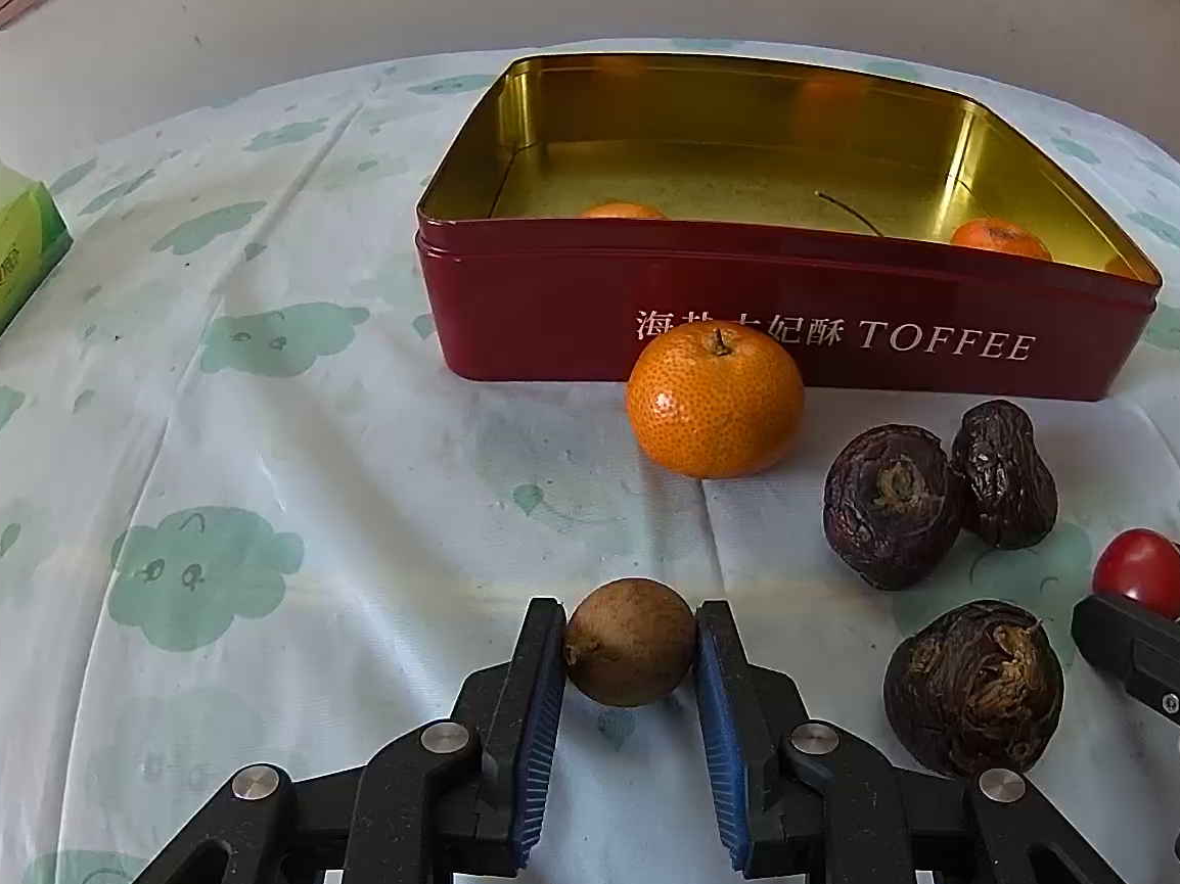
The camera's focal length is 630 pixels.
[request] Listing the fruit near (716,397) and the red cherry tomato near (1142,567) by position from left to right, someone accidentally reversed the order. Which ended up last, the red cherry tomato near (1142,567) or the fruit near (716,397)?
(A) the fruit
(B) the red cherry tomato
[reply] A
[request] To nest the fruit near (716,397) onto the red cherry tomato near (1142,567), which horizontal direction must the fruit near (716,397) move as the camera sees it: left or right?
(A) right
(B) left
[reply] A
